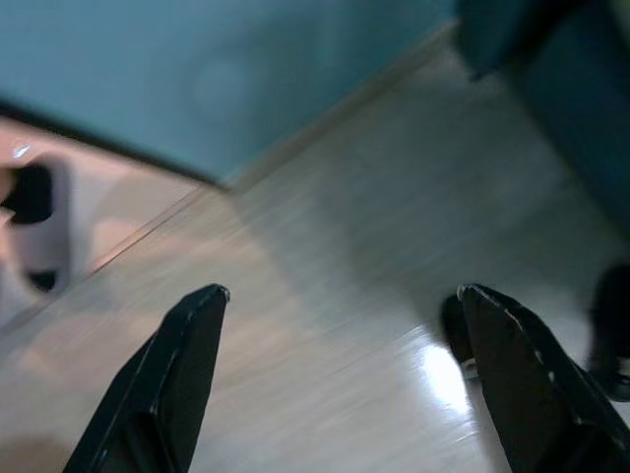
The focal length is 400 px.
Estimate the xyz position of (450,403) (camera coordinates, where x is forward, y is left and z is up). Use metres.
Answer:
(0.564, -0.188, -0.238)

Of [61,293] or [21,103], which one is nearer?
[21,103]

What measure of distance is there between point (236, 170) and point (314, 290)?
22.6cm

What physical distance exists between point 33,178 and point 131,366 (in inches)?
32.12

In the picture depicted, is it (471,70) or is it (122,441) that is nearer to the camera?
(122,441)

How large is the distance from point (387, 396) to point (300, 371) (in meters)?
0.13

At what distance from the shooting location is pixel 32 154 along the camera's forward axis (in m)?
0.73

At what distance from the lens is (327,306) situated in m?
0.60

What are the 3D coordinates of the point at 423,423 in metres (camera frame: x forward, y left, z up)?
(0.565, -0.151, -0.267)

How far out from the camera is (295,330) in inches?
23.69

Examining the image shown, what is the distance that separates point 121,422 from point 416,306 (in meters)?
0.55

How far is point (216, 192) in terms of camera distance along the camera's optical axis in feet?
2.11

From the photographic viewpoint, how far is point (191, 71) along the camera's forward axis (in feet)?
1.25

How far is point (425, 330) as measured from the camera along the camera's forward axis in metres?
0.57

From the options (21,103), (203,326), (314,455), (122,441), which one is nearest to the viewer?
(122,441)

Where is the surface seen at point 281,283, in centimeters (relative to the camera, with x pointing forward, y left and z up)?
(60.9, 5.5, -7.3)

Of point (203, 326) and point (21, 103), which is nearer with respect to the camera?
point (203, 326)

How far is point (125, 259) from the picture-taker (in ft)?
2.20

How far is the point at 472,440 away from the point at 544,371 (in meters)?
0.57

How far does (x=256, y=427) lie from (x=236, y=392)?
59 mm

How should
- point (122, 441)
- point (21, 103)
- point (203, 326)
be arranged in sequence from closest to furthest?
point (122, 441), point (203, 326), point (21, 103)

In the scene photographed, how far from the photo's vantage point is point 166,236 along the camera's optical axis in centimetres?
65.2

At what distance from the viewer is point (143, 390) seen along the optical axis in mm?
68
